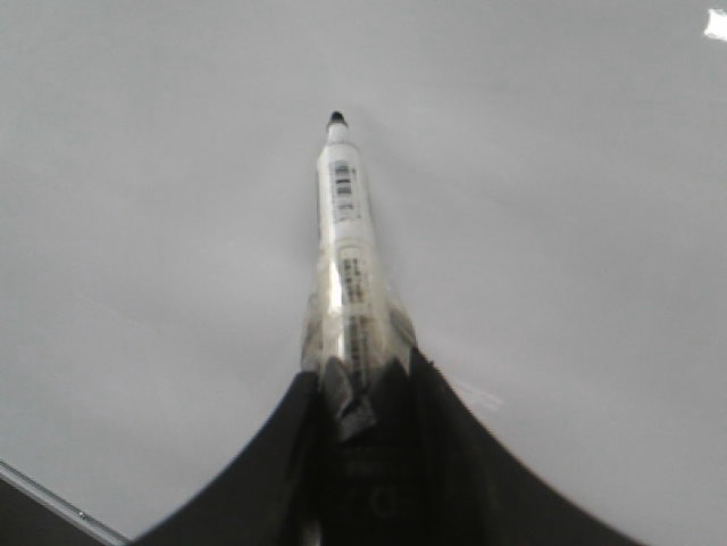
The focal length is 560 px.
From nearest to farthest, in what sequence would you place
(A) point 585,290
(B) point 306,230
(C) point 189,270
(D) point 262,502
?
(D) point 262,502 < (A) point 585,290 < (B) point 306,230 < (C) point 189,270

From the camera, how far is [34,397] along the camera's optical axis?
357 millimetres

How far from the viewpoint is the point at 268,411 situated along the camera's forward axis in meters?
0.278

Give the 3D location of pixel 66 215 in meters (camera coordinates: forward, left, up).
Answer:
(0.288, 0.150, 0.023)

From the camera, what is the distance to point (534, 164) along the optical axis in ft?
0.641

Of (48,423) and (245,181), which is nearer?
(245,181)

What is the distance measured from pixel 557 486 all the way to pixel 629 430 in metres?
0.039

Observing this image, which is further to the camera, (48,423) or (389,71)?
(48,423)

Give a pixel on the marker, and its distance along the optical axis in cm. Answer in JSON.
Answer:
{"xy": [343, 239], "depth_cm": 15.7}

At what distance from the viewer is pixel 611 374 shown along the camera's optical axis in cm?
20.5

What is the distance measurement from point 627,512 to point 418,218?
13.8 centimetres

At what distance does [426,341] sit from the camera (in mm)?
229

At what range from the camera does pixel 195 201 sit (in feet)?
0.826

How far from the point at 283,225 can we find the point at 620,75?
0.450ft

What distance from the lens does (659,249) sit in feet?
0.617

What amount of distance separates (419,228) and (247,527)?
0.159 meters

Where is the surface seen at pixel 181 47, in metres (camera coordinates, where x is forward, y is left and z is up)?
(0.234, 0.074, 0.088)

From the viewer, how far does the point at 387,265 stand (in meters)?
0.224
